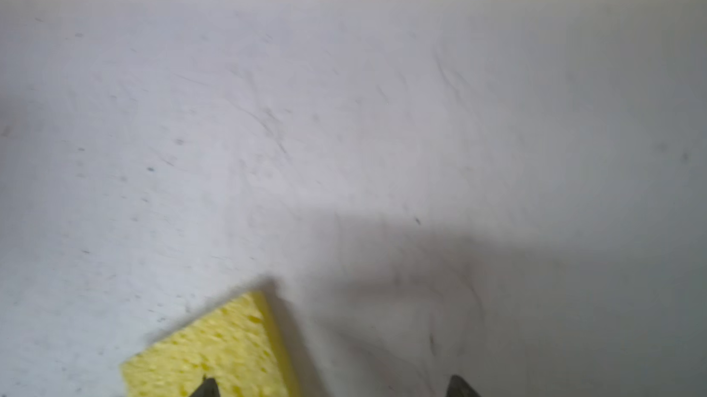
1. Ignoring left-right and up-down, how far ahead of the fingers along the gripper's pointing direction is the yellow sponge at (x=230, y=347)?
0.031 m
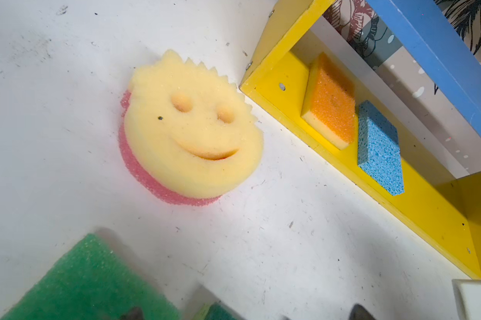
2. Ignoring left-right and up-down, how far ahead of the fingers along the gripper's pointing direction is the round smiley-face sponge at (x=191, y=134)?
0.108 m
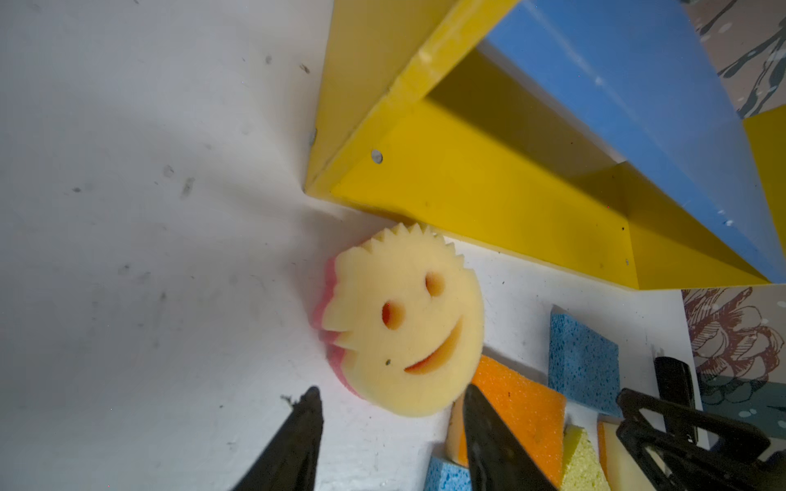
3. Ignoring left-right and up-down, how far ahead of the fingers along the gripper's pointing direction is the blue sponge at (x=582, y=355)?
0.147 m
